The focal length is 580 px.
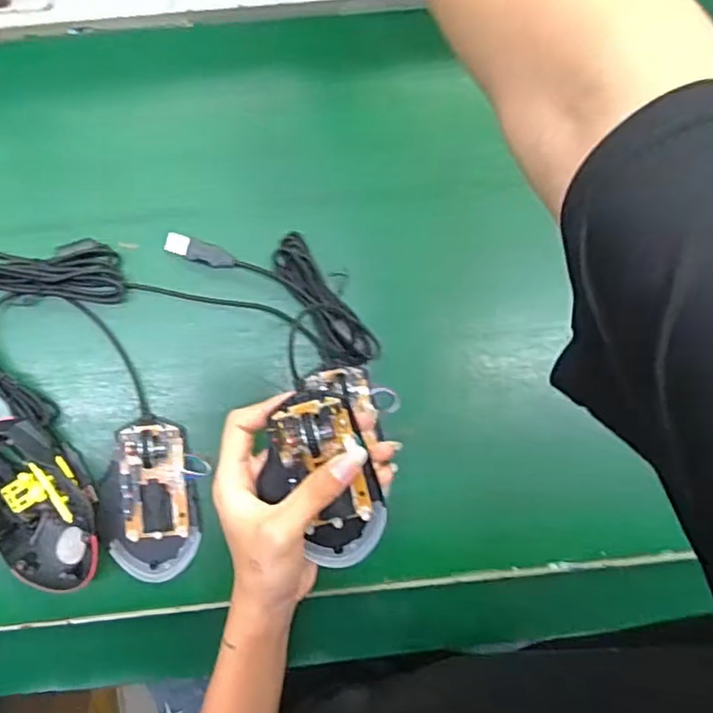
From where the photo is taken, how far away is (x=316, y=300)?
41.9 centimetres

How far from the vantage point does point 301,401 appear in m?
0.342

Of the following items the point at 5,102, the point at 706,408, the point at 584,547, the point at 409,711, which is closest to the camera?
the point at 706,408

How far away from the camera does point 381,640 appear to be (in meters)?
0.407

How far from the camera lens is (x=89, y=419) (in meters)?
0.376

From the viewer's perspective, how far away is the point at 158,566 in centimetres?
37.8

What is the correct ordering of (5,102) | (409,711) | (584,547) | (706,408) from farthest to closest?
(584,547) → (5,102) → (409,711) → (706,408)

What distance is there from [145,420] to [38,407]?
2.85 inches

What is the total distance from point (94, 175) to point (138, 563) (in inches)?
14.99

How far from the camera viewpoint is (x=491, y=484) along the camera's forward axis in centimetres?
78.0

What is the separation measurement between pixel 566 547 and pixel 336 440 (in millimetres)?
481

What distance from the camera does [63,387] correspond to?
0.375m

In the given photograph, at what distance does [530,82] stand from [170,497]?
306 mm

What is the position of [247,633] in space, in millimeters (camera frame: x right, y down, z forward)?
(-69, 176, 337)

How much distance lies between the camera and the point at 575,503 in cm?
69.1

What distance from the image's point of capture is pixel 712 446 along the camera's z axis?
0.721 ft

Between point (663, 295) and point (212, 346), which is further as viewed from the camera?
point (212, 346)

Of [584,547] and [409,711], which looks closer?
[409,711]

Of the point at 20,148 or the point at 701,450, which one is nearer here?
the point at 701,450

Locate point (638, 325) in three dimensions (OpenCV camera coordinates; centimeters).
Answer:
(9.6, -0.7, 23.9)

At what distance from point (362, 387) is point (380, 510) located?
9.4 cm

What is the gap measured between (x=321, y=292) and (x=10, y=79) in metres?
0.362

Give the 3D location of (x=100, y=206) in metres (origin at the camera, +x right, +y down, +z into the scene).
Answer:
(-0.259, -0.145, 0.561)
